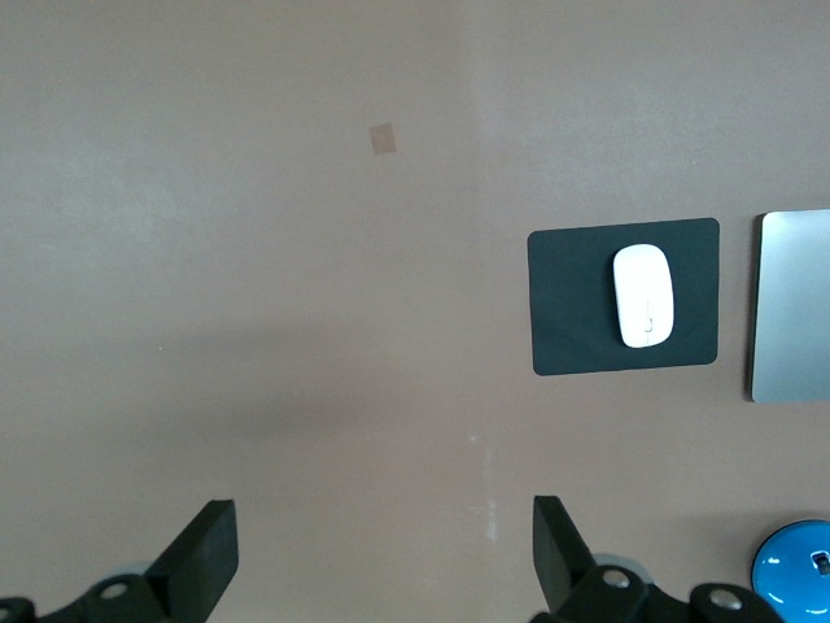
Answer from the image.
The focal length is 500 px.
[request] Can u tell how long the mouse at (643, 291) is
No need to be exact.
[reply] It comes to about 11 cm.
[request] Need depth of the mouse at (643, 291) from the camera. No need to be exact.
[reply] I'd estimate 53 cm.
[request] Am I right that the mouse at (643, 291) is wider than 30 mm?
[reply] yes
